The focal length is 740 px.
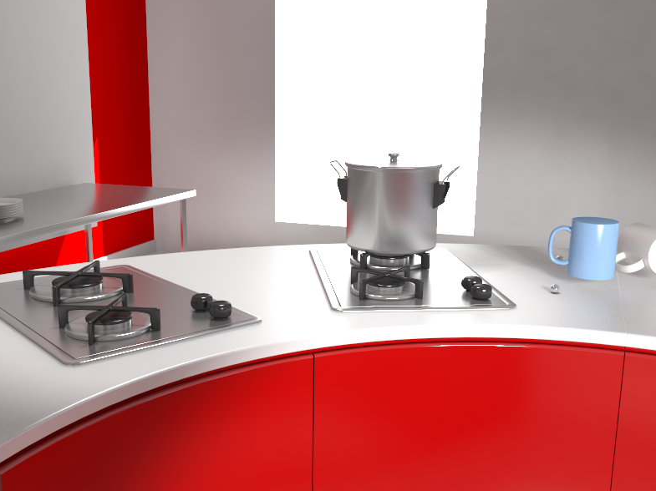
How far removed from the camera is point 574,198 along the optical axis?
15.1ft

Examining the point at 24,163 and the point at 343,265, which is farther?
the point at 24,163

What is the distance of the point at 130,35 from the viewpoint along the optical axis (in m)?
5.15

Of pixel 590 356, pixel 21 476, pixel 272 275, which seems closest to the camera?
pixel 21 476

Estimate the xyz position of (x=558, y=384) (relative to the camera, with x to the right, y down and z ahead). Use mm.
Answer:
(346, 209, 1112)

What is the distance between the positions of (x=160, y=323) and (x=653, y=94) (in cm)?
403

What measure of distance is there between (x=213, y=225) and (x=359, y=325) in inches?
176

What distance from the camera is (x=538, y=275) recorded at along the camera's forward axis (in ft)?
4.61

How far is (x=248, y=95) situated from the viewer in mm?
5167

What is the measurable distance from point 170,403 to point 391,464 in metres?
0.39

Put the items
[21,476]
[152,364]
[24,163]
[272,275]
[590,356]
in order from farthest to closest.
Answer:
[24,163]
[272,275]
[590,356]
[152,364]
[21,476]

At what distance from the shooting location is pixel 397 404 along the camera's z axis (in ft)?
3.65

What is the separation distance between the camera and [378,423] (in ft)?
3.64

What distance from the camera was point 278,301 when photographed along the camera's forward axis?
1212 millimetres

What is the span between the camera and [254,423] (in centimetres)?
102

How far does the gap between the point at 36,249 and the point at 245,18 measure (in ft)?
6.79

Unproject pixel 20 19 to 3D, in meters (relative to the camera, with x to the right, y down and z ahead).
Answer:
(-1.55, -1.14, 3.73)

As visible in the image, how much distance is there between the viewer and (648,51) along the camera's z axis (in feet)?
14.1

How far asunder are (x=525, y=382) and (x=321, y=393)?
0.31 metres

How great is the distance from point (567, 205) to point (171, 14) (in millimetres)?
3002

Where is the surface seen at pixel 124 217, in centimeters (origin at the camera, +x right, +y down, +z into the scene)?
(-144, -20, 524)

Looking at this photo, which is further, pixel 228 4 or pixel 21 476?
pixel 228 4

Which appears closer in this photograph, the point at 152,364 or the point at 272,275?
the point at 152,364
